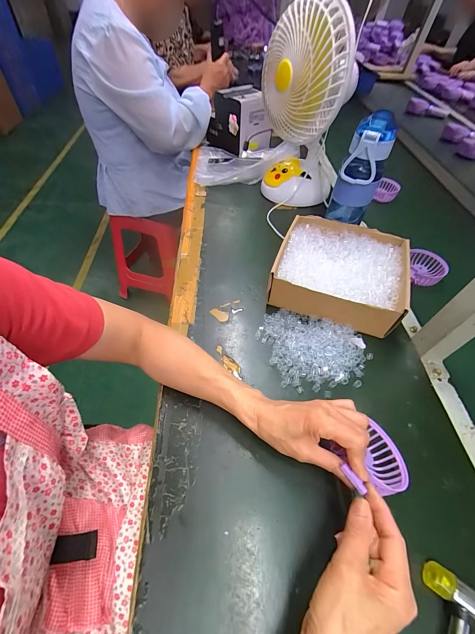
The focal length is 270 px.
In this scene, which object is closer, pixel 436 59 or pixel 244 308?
pixel 244 308

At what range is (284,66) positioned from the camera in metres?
0.543

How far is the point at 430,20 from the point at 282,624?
2.387 meters

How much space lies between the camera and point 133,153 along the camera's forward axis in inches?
36.37

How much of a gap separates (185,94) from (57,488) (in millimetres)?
1021

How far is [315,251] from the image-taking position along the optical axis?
0.492m

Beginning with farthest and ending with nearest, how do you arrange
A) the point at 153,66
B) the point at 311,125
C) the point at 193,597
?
the point at 153,66 > the point at 311,125 > the point at 193,597

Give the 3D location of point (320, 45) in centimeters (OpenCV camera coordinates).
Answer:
(13.9, -45.6, 50.7)

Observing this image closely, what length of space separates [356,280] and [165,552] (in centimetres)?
45.0

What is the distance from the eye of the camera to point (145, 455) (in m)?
0.374

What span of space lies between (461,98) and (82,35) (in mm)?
1705

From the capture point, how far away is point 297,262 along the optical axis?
1.586 ft

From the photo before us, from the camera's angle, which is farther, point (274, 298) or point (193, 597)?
point (274, 298)

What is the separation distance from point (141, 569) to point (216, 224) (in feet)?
2.024

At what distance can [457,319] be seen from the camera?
388 mm

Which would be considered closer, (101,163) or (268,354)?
(268,354)

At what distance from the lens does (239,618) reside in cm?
23.8

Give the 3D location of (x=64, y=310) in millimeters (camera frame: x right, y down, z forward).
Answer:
(-169, -4, 261)

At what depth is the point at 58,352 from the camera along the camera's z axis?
0.263 meters

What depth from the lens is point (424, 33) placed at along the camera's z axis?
1525mm

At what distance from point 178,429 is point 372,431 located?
247 millimetres

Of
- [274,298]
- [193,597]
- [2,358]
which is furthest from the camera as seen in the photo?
[274,298]

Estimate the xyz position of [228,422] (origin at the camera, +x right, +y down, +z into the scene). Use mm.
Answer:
(-13, 143, 356)
